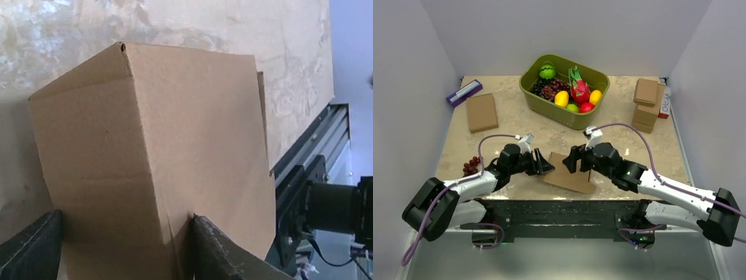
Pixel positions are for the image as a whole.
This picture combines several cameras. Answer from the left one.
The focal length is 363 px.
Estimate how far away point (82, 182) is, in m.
0.134
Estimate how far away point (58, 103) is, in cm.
13.1
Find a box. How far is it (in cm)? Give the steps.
Position in the image: (150, 167)
Endpoints: (134, 43), (184, 268)
Size in the image = sqrt((184 - 134)^2 + (268 - 43)^2) = 230 px
Actual size: about 8.1 cm
Distance = focal length * actual size / size in the image = 363 * 8.1 / 230 = 12.8 cm
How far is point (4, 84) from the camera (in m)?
0.168
